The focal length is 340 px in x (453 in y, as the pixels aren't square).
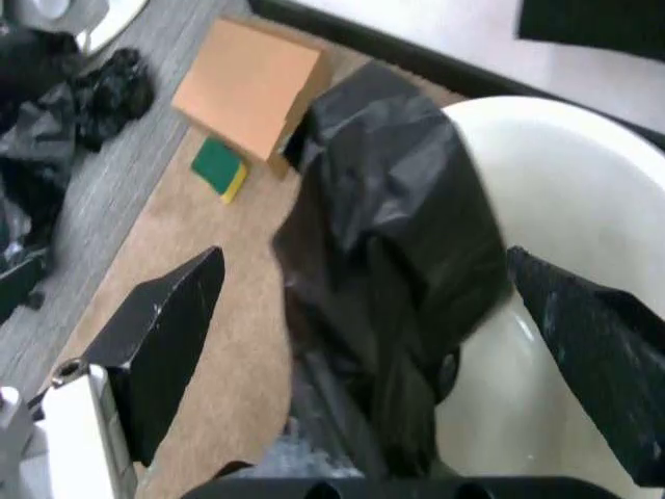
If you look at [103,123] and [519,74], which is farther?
[103,123]

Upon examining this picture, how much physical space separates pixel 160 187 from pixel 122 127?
213 millimetres

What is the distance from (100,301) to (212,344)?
30.9cm

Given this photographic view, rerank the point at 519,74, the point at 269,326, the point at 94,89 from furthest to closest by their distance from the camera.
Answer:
the point at 94,89 > the point at 269,326 > the point at 519,74

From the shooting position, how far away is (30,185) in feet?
2.66

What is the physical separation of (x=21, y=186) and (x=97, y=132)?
19.2 centimetres

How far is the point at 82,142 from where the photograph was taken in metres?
0.86

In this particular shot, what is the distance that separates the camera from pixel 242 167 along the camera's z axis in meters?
0.65

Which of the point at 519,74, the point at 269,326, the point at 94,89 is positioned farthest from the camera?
the point at 94,89

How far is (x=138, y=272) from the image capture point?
69.5 cm

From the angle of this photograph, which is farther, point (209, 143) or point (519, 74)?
point (209, 143)

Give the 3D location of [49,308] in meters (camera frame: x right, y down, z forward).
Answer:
(-0.633, 0.094, 0.758)

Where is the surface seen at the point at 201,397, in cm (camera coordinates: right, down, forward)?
(-21.7, 18.3, 57.0)

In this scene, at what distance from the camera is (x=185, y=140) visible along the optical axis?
2.465 ft

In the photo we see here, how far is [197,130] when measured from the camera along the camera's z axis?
73.2cm

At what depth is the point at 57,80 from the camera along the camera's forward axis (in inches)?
33.74

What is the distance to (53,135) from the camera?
83.4cm

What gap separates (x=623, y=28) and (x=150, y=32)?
40.07 inches

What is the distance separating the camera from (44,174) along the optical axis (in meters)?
0.83

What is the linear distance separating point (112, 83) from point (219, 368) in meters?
0.62

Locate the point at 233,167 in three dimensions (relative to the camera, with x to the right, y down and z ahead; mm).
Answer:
(-186, -122, 652)

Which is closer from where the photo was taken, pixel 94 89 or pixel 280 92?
pixel 280 92

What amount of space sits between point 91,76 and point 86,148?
0.14m
